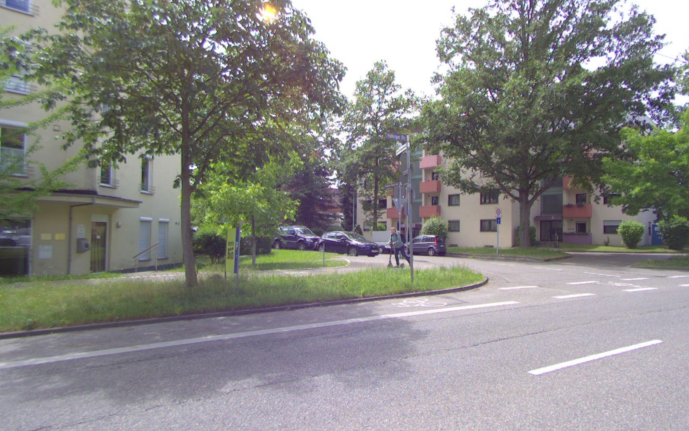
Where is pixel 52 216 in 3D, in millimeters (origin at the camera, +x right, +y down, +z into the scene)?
(-11089, 35, 14686)

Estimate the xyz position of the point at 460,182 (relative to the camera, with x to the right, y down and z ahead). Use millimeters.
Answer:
(10122, -2735, 35093)

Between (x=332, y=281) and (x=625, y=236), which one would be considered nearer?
(x=332, y=281)

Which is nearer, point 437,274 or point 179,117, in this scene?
point 179,117

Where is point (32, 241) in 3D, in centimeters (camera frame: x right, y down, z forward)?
(-1154, 92, 1429)

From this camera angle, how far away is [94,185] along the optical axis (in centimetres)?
1642

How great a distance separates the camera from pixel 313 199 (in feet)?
169

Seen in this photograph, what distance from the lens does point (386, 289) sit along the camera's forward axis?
981 cm

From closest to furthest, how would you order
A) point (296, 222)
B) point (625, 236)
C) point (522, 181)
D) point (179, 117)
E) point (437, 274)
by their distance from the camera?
point (179, 117)
point (437, 274)
point (522, 181)
point (625, 236)
point (296, 222)

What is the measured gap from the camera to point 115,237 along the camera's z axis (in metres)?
17.6

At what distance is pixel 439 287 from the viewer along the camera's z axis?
10560 millimetres

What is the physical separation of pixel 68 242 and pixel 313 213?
127 feet

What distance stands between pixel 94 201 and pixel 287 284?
10.7 meters

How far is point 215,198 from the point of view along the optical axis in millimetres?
13957

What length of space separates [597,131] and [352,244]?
54.1 feet

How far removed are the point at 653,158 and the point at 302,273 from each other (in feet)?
67.8

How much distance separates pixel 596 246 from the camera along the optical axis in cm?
3384

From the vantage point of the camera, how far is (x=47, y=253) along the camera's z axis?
1457cm

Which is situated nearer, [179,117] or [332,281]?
[179,117]

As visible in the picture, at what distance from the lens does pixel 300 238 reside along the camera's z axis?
26.5 m

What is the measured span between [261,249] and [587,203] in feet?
108

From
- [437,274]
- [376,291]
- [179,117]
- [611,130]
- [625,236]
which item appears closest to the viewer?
[179,117]

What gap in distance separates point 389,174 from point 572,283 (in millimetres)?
22524
